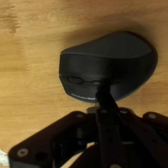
Q1. Not the length, the width: how wide is the mouse at pixel 82,64 in centimeters? No need to be exact.
A1. 6

Q2. Next: overall length of the mouse at pixel 82,64. Give it in centimeters. No need to be exact.
A2. 10

Q3. Depth of the mouse at pixel 82,64 from the viewer in centimeters? No need to be exact.
A3. 16

